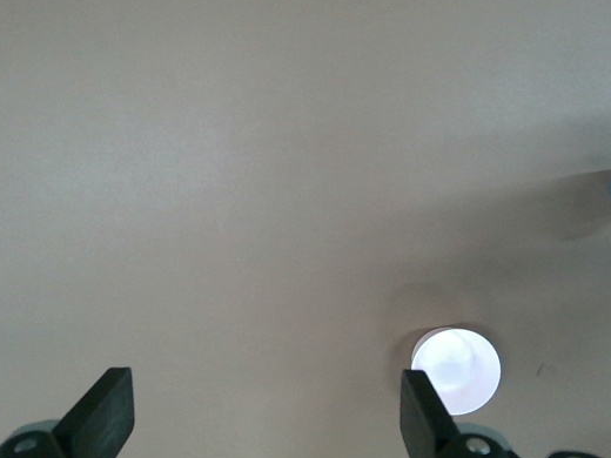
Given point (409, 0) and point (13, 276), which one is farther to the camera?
point (13, 276)

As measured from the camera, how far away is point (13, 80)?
0.609 metres

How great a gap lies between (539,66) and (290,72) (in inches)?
13.08

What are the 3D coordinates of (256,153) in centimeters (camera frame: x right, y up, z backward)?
(-6.7, 10.4, -62.0)

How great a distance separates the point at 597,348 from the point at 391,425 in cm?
31.1

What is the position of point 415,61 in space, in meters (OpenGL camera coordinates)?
(0.146, 0.224, -0.607)

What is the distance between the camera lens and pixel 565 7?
59.9cm

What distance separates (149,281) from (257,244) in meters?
0.162

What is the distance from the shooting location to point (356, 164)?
62.2 cm

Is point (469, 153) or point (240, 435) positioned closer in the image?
point (469, 153)

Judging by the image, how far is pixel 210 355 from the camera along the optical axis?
650mm

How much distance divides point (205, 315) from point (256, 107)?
299 millimetres

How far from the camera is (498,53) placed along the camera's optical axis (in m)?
0.606

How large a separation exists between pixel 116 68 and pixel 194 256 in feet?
0.908

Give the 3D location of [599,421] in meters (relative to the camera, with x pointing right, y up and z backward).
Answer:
(0.423, -0.276, -0.661)

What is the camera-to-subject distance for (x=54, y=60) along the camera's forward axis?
1.987 ft

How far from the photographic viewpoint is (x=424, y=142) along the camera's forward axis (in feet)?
2.029

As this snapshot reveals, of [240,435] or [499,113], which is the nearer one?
[499,113]

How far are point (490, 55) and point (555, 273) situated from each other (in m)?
0.311

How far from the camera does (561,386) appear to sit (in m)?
0.656

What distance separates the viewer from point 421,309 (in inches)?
25.35
